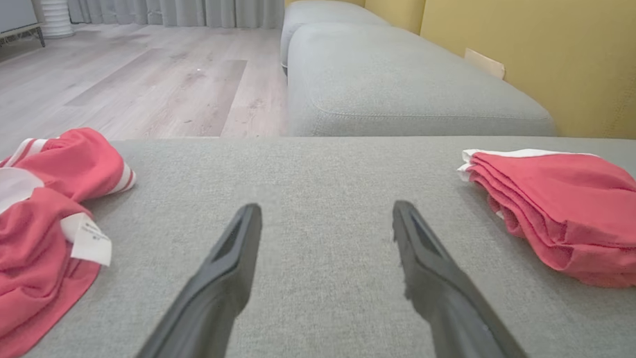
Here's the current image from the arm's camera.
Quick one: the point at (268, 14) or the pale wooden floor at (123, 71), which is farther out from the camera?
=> the point at (268, 14)
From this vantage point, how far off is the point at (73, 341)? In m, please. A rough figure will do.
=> roughly 0.20 metres
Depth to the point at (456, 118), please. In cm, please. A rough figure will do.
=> roughly 67 centimetres
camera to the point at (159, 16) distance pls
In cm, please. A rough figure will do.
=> roughly 345 centimetres
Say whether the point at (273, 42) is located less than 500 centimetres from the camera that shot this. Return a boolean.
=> true
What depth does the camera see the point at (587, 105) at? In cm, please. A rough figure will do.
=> roughly 69 centimetres
